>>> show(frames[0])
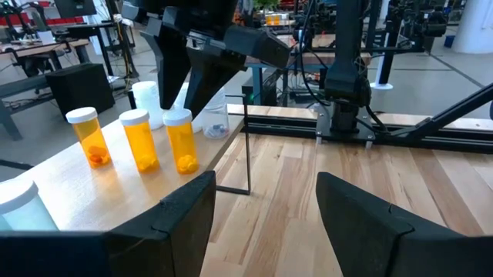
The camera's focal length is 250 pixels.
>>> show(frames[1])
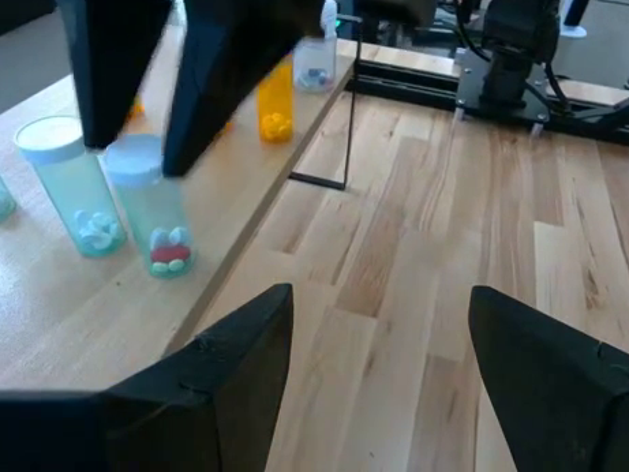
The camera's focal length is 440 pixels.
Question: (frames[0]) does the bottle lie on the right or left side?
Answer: left

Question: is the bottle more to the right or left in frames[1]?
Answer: left

